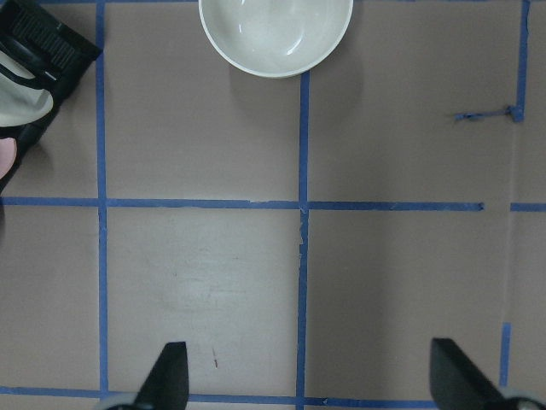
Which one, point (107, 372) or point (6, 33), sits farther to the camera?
point (107, 372)

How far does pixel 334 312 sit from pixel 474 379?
39.1cm

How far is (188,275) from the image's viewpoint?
1.633ft

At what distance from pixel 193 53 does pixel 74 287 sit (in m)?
0.326

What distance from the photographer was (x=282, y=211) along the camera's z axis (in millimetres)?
484

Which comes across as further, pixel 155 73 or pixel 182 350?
pixel 155 73

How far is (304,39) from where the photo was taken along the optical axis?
45.6cm

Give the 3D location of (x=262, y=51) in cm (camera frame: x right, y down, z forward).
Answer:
(-2.0, -17.6, 46.1)

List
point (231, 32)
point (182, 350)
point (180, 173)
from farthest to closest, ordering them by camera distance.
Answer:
1. point (180, 173)
2. point (231, 32)
3. point (182, 350)

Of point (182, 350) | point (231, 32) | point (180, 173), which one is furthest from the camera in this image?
point (180, 173)

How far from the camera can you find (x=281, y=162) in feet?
1.572

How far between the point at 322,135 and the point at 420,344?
0.284 metres

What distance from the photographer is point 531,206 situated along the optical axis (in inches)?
18.28

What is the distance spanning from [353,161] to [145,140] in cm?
25.2

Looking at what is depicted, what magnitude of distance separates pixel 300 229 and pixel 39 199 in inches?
12.88

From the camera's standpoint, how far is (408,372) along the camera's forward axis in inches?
19.66

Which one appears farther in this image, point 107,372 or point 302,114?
point 107,372

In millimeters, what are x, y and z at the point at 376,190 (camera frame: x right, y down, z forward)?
(115, -16, 476)

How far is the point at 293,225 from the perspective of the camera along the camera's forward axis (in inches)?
19.10

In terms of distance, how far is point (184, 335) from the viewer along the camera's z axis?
50.7 centimetres

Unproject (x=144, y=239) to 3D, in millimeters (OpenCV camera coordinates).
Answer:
(-168, 44, 495)

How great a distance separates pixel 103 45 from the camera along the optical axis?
0.476 m

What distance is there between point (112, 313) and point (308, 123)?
13.47 inches
